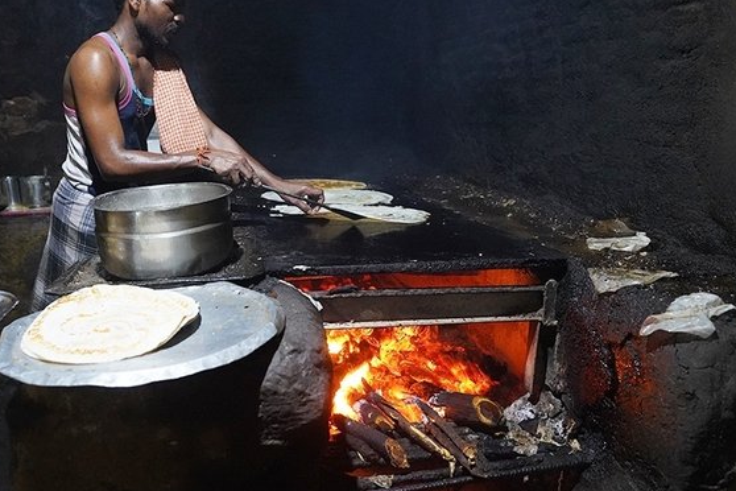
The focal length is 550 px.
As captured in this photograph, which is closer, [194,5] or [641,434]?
[641,434]

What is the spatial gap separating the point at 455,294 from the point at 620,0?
2.08m

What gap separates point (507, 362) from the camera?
3283 mm

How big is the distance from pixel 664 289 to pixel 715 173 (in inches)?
31.2

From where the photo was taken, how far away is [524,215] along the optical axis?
3863 mm

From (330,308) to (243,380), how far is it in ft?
2.47

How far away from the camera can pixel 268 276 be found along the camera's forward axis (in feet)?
7.84

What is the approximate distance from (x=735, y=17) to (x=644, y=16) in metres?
0.56

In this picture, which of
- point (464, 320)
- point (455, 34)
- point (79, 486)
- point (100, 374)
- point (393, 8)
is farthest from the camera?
point (393, 8)

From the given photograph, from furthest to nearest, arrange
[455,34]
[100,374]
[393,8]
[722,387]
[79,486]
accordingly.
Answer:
[393,8]
[455,34]
[722,387]
[79,486]
[100,374]

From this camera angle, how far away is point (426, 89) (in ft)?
20.4

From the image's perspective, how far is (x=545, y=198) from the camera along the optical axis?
418cm

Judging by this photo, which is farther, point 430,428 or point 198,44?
point 198,44

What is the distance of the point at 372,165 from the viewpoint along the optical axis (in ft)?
21.9

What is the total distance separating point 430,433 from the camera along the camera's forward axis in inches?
109

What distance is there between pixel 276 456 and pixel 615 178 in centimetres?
260

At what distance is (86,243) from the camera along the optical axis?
109 inches

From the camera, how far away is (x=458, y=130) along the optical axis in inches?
218

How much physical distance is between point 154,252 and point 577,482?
221cm

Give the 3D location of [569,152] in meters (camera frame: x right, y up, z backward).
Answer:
(1.35, 0.64, -3.91)

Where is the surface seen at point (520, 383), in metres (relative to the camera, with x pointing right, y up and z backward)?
(0.80, -0.73, -3.12)

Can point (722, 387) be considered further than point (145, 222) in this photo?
Yes

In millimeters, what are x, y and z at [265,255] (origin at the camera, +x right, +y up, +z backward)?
(-504, -47, -2667)
